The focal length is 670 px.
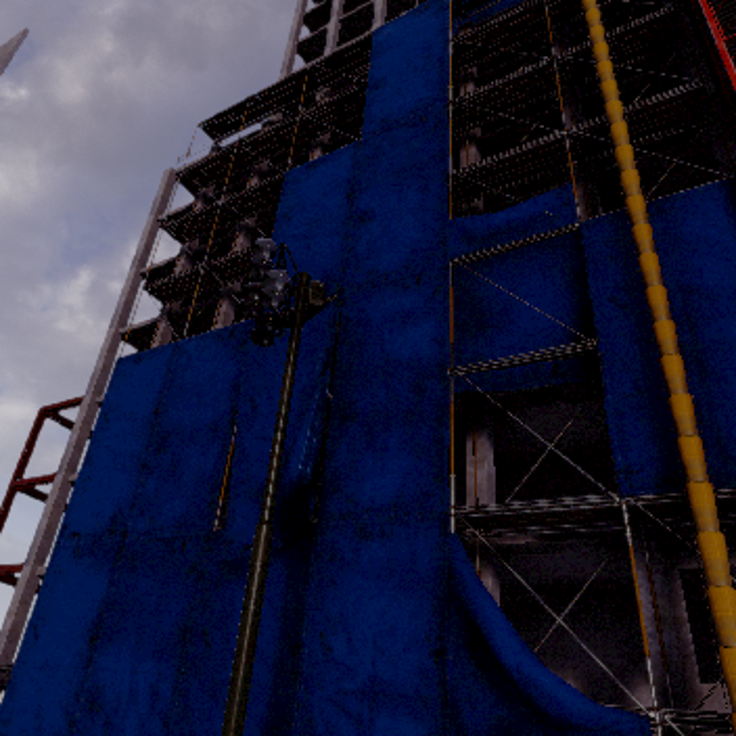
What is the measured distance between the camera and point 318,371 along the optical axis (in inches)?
867

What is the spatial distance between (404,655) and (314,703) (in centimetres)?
260

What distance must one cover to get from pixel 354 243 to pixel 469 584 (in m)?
12.8

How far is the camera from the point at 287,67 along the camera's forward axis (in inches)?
1848

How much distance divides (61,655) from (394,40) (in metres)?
28.0

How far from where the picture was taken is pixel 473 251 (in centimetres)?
2113

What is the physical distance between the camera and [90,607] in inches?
890

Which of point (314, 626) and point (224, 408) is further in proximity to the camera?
point (224, 408)

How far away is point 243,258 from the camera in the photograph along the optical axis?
28587 mm

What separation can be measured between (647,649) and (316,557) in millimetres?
8185

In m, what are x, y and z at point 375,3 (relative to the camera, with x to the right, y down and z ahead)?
(0.53, -25.87, 44.51)

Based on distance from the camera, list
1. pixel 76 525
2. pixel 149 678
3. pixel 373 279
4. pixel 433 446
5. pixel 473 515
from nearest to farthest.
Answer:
pixel 473 515 → pixel 433 446 → pixel 149 678 → pixel 373 279 → pixel 76 525

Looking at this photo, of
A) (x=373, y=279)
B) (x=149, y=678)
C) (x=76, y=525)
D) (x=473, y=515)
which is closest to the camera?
(x=473, y=515)

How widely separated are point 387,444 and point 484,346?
3983 mm

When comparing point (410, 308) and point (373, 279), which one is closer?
point (410, 308)

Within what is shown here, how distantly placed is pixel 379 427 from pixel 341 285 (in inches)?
239

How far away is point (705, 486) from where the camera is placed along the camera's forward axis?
47.2 feet

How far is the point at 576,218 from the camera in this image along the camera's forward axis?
19741mm

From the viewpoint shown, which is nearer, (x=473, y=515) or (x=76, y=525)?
(x=473, y=515)

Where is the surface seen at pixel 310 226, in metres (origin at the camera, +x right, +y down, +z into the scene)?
(-2.36, -5.78, 26.26)

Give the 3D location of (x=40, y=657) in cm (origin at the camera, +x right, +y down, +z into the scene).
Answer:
(-1097, 947, 2271)

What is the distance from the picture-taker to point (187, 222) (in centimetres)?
3271

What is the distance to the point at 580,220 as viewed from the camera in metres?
19.7
